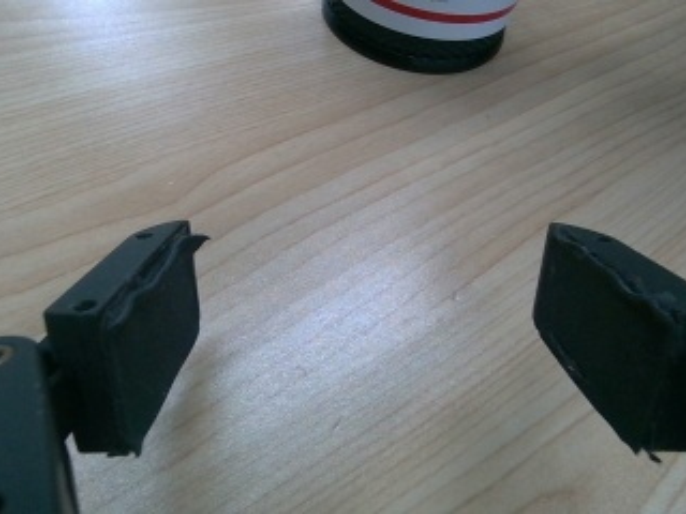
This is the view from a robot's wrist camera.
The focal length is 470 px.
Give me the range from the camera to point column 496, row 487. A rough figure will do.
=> ~11 centimeters
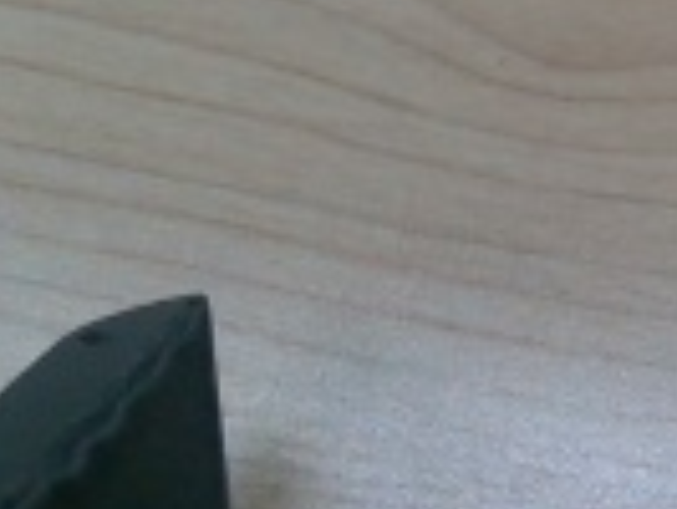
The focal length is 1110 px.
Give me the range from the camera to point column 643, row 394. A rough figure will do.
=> ~11 centimeters
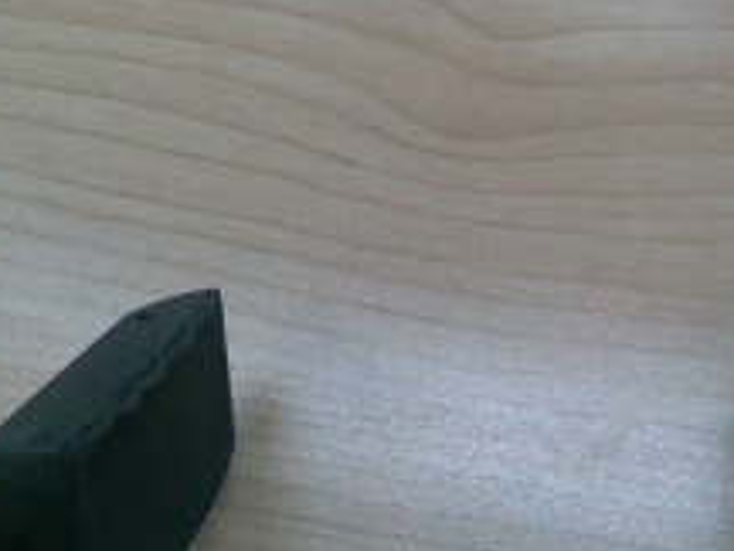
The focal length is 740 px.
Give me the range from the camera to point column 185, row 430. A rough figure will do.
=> ~8 centimeters
